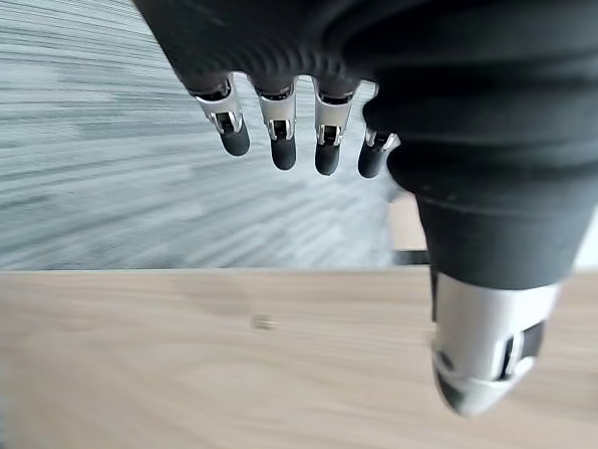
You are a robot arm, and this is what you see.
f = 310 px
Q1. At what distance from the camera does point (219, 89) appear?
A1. It's roughly 14.0 cm from the lens.

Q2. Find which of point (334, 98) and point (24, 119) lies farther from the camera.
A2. I think point (24, 119).

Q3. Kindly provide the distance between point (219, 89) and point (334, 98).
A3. About 5.0 cm, straight-line.

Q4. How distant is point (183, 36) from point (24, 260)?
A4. It comes to 69.2 cm.

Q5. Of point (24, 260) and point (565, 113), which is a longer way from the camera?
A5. point (24, 260)

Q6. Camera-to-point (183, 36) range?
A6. Around 7.7 cm.

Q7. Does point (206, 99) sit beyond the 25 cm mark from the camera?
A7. nope

